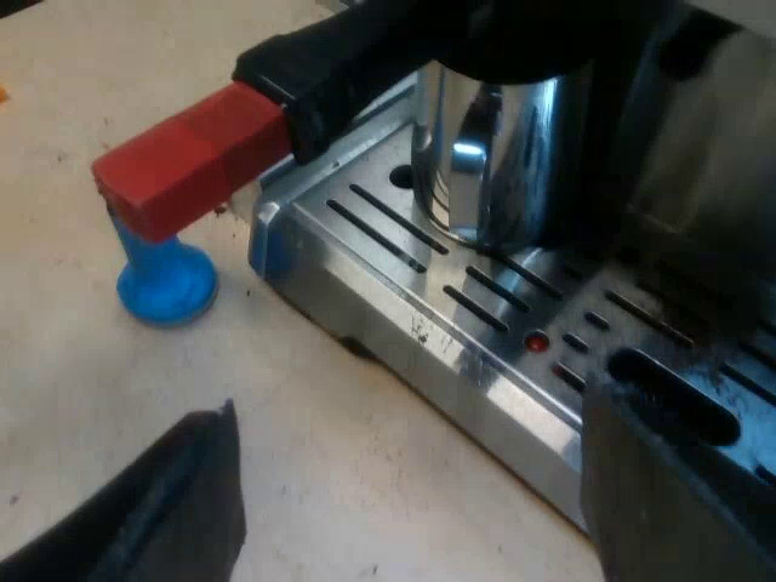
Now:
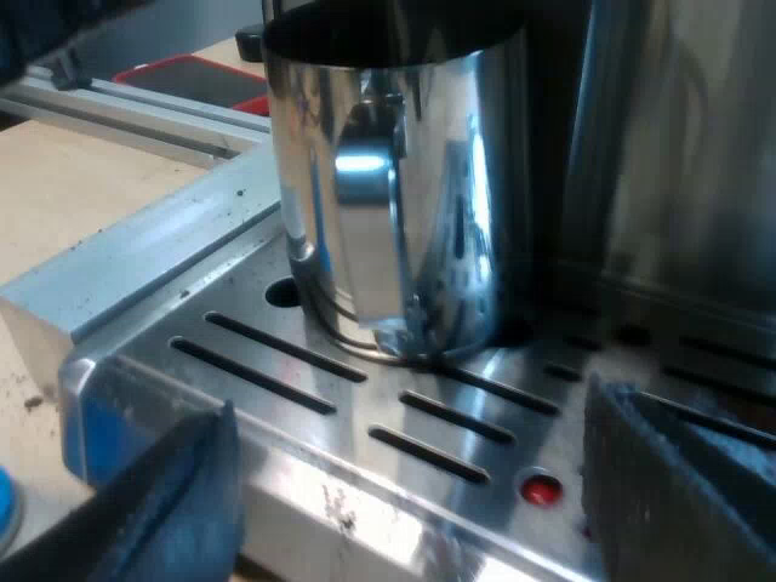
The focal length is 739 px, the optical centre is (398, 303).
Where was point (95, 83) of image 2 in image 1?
out of view
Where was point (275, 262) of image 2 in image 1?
[400, 148]
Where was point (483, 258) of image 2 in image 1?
[538, 190]
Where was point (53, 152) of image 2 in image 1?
out of view
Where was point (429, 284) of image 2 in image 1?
[499, 201]
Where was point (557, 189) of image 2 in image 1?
[606, 139]
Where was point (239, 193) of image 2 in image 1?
hidden
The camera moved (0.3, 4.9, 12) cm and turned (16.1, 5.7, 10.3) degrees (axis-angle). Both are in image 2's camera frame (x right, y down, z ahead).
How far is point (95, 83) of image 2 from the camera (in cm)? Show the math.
Match in image 1: out of view, so can't triangulate
Depth: about 54.3 cm
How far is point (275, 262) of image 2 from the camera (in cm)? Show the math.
Match in image 1: (400, 148)
Lens distortion: small
Without the rotation = (400, 148) rotated by (-16.1, -5.7, -10.3) degrees = (318, 365)
Disparity in y = 365 - 262 = 103 px
Pixels from centre = 365 - 303 = 62 px
Depth = (focal length * move down - pixels from centre * move ahead) / disparity = (739 * 4.9 - 62 * 12) / 103 = (3621.1 - 744) / 103 = 2877.1 / 103 = 27.9 cm
